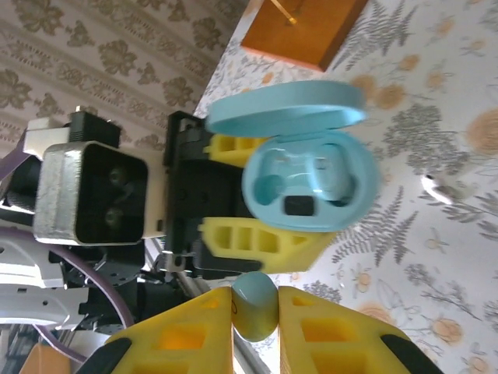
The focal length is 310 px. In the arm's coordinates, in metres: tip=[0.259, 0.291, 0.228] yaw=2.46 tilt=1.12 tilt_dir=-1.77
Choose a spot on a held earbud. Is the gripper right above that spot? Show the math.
Held earbud: pixel (254, 302)
Where the gripper would land: (255, 302)
Offset right in the image ≈ 0.006 m
Offset up in the image ≈ -0.001 m
Image right, in the arm's axes = (cos(yaw), sin(yaw)) = (cos(2.46), sin(2.46)) = (-0.777, 0.630)
Image up, in the arm's axes = (-sin(yaw), cos(yaw)) = (-0.630, -0.777)
Move = offset right × image right + offset up × image up = 0.006 × (-0.777, 0.630) + (-0.001) × (-0.630, -0.777) = (-0.004, 0.005) m
Target = tip + move = (0.259, 0.291) + (-0.004, 0.005) = (0.255, 0.296) m
Distance to move = √((-0.004)² + 0.005²) = 0.006 m
Lined up (within 0.02 m)? 0.006 < 0.02, so yes
